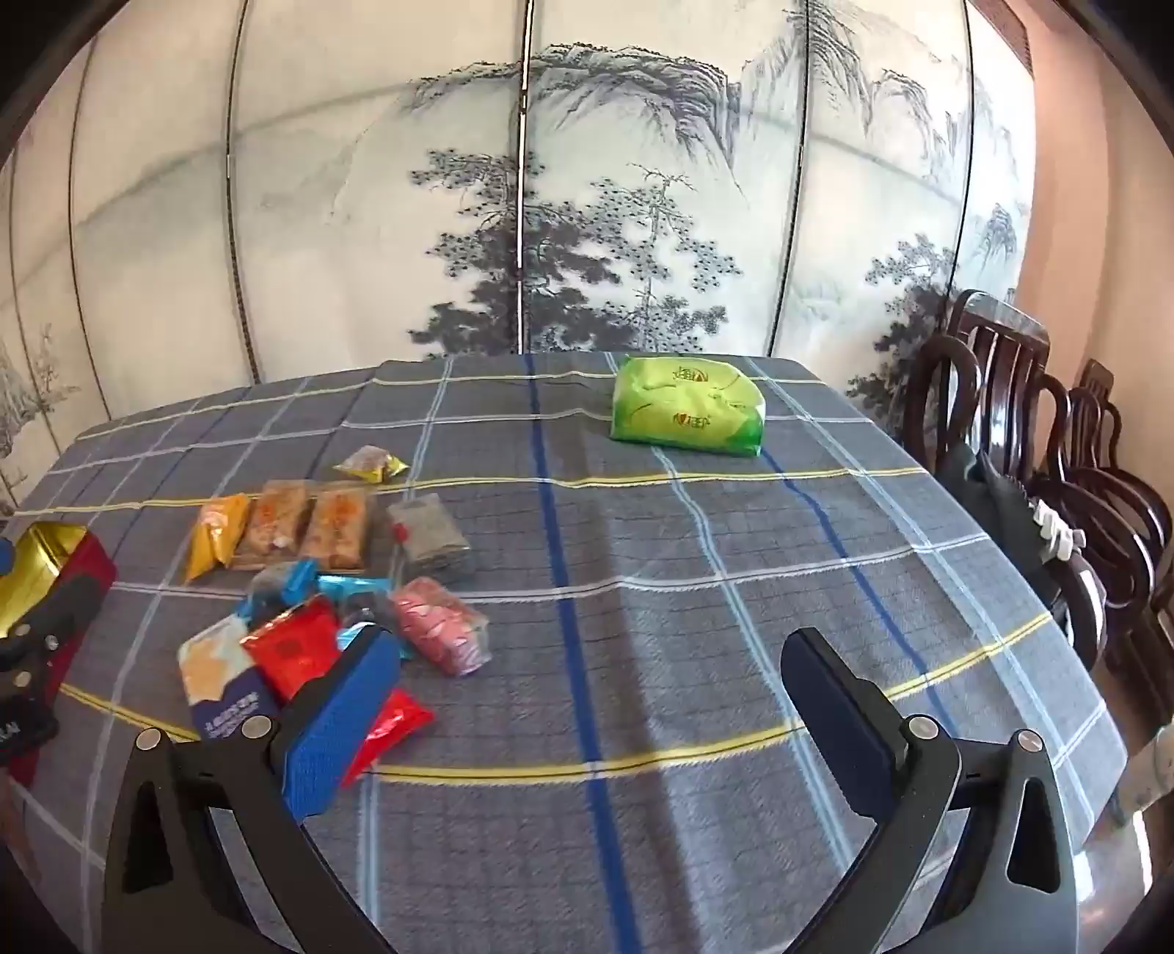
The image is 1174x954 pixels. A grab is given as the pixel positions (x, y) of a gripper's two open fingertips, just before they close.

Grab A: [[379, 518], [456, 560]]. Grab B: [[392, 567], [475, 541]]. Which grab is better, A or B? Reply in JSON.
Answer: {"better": "B", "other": "finger_hits_object"}

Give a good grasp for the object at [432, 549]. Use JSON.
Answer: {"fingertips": [[396, 567], [457, 522]]}

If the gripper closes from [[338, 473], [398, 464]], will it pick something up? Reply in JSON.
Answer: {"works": false, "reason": "slips"}

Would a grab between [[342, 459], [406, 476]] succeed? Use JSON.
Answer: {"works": true}

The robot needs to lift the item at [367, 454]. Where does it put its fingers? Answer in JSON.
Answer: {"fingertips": [[336, 486], [398, 454]]}

